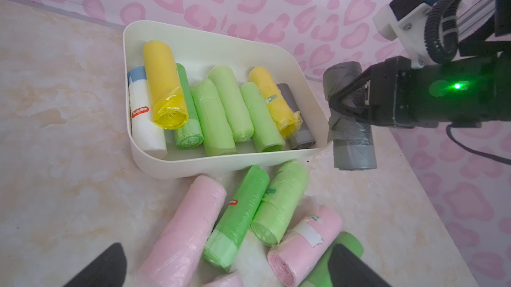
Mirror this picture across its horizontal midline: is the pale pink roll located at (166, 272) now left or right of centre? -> Left
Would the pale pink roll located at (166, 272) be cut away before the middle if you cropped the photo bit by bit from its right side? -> No
